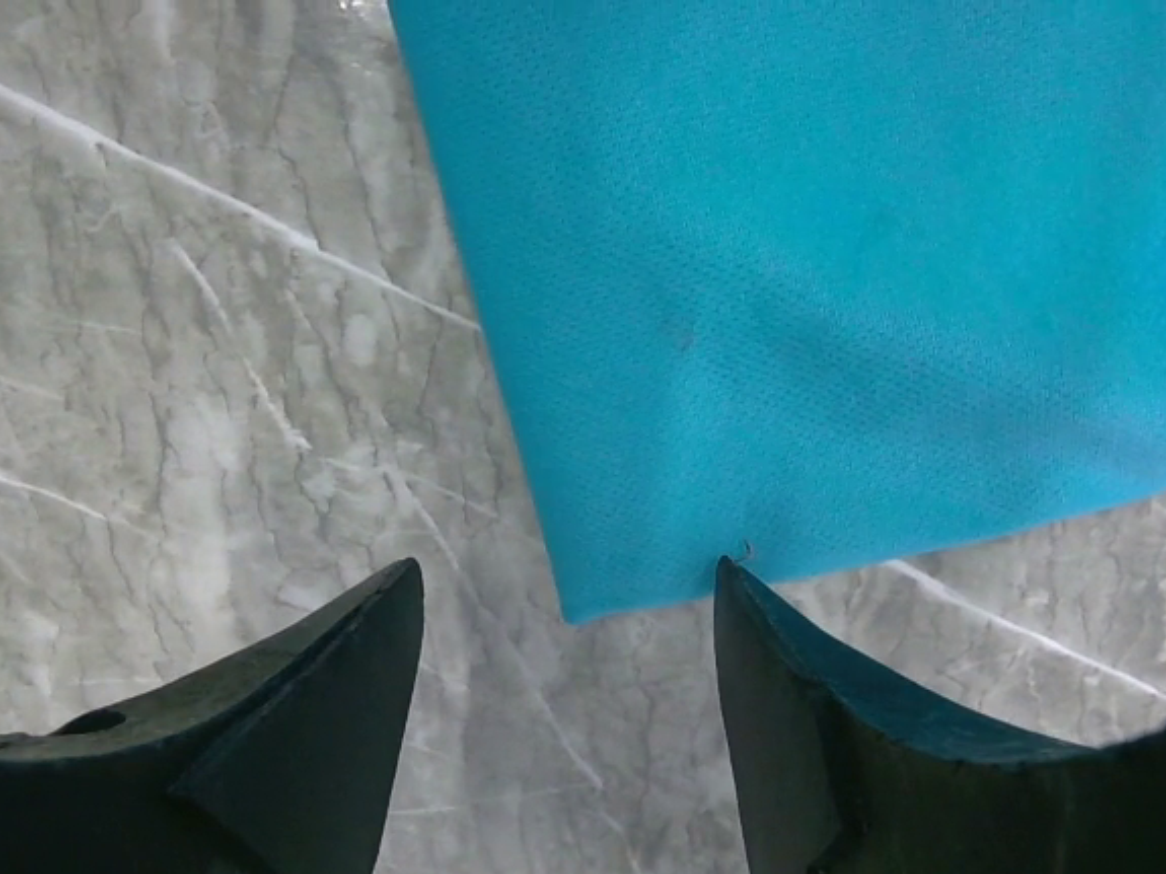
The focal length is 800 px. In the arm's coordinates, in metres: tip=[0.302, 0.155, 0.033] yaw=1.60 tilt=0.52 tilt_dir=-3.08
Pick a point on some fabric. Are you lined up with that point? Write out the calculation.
Fabric: pixel (848, 284)
Where the gripper would land: (568, 538)
Offset right in the image ~ 0.052 m
Offset up in the image ~ 0.052 m
Image right, in the arm's axes = (cos(yaw), sin(yaw)) = (cos(1.60), sin(1.60)) = (-0.029, 1.000)
Image up, in the arm's axes = (-sin(yaw), cos(yaw)) = (-1.000, -0.029)
Move = offset right * image right + offset up * image up = 0.052 * (-0.029, 1.000) + 0.052 * (-1.000, -0.029) = (-0.054, 0.050) m
Goal = tip + move = (0.302, 0.155) + (-0.054, 0.050) = (0.248, 0.205) m
Length of the move = sqrt((-0.054)**2 + 0.050**2) = 0.074 m
Lined up (within 0.02 m)? 0.074 >= 0.02, so no
